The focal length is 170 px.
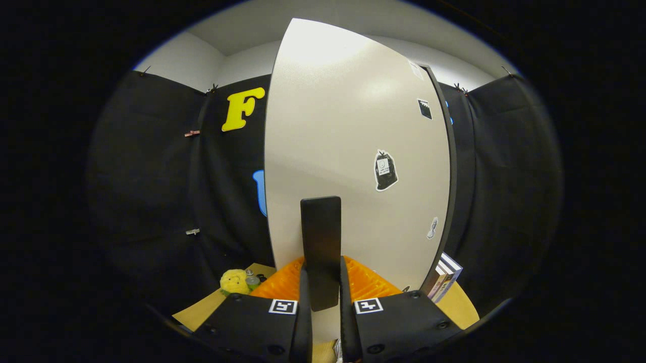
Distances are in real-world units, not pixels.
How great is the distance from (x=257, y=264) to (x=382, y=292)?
0.91 metres

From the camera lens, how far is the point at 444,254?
1.603 ft

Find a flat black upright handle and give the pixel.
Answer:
(321, 227)

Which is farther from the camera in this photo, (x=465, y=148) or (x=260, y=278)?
(x=465, y=148)

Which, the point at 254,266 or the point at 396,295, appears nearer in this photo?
the point at 396,295

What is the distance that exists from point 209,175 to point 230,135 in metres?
0.28

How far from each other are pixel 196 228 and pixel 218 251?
200 millimetres

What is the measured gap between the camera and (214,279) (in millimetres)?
687

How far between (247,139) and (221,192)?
13.71 inches

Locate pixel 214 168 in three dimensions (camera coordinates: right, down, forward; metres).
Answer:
(-0.623, -0.124, 0.759)

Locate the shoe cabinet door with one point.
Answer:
[354,125]

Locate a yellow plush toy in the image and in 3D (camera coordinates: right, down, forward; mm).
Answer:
(234,282), at (-366, 428, 476)

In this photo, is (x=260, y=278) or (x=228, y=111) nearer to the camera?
(x=260, y=278)

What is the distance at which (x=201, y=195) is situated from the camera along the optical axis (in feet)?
2.44

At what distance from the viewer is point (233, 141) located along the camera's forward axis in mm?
751

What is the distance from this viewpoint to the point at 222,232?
771mm

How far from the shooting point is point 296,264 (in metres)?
0.12

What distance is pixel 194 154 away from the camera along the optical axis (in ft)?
2.40

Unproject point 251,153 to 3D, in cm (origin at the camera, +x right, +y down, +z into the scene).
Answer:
(-37.8, -19.8, 75.0)

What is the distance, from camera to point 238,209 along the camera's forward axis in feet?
2.52
